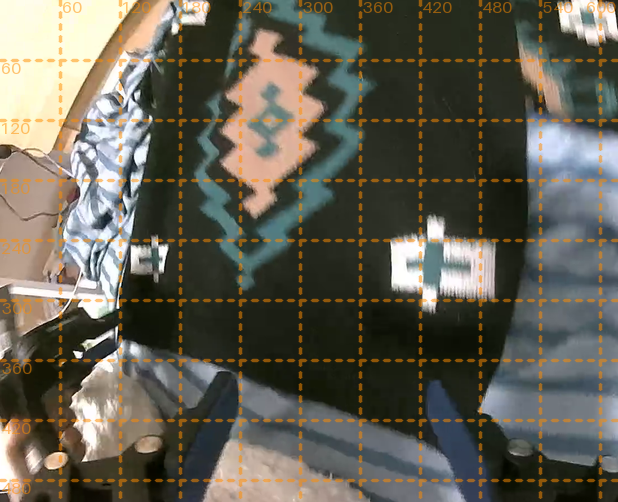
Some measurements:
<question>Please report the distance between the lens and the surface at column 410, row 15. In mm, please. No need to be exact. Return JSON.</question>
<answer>{"answer_mm": 257}</answer>
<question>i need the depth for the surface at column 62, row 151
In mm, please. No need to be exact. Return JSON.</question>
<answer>{"answer_mm": 703}</answer>
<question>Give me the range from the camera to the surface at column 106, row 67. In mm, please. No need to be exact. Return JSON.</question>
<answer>{"answer_mm": 599}</answer>
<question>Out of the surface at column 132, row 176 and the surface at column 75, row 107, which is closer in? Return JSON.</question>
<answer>{"answer": "surface at column 132, row 176"}</answer>
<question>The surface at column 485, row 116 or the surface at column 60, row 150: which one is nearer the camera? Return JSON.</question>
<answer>{"answer": "surface at column 485, row 116"}</answer>
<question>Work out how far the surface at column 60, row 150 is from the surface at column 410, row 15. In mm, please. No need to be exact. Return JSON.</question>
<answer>{"answer_mm": 859}</answer>
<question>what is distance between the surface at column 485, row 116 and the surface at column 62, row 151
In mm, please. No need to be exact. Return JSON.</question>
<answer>{"answer_mm": 927}</answer>
